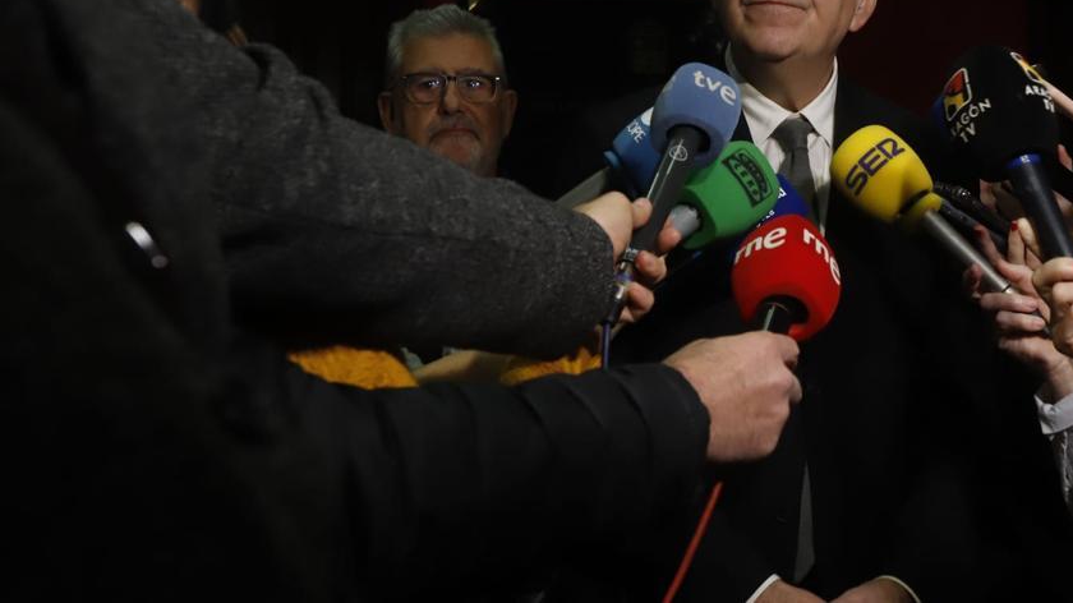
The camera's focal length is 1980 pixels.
Edge to edge, the red microphone near [787, 277] spans 0.3 feet.
Edge to edge, the microphone with yellow top near [901, 193] spans 0.2 feet.
Measured from the camera, the microphone with yellow top near [901, 193] is 5.9 feet away.
